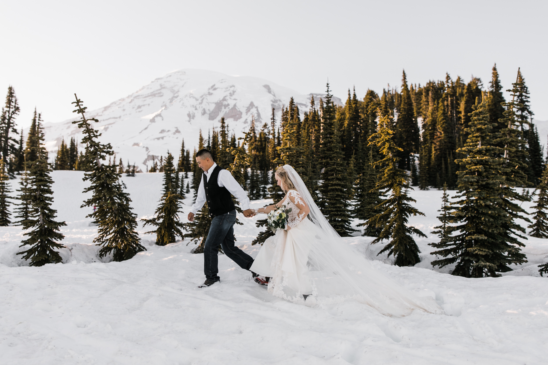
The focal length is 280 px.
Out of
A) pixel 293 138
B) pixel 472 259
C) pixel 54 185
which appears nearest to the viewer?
pixel 472 259

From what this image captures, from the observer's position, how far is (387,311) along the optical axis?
4871mm

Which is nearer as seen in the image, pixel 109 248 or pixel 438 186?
pixel 109 248

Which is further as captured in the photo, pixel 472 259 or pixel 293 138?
pixel 293 138

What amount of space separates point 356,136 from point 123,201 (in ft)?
207

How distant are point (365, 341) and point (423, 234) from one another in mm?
11864

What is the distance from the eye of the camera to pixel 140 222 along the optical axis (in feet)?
110

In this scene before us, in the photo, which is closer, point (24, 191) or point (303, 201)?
point (303, 201)

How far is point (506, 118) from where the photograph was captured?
15.0m

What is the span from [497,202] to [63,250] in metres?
18.3

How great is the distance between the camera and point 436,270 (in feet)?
44.3

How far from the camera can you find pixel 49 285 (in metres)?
5.18

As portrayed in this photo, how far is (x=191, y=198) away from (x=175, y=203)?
3923cm

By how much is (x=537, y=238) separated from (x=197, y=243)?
21087 mm

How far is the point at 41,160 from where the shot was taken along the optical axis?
12.2 meters

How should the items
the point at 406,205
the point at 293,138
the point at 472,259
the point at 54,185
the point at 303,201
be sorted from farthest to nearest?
the point at 54,185
the point at 293,138
the point at 406,205
the point at 472,259
the point at 303,201

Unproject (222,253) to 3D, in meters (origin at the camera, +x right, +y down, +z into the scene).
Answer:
(-2.05, 2.87, 11.16)

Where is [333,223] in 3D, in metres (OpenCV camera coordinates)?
(4.43, 3.09, 20.84)

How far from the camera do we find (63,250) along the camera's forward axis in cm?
1220

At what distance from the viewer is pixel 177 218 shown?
17.0 metres

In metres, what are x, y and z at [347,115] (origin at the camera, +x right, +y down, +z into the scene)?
(20.48, -18.79, 77.69)

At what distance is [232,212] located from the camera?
6.48 meters

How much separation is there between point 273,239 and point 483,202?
894 centimetres
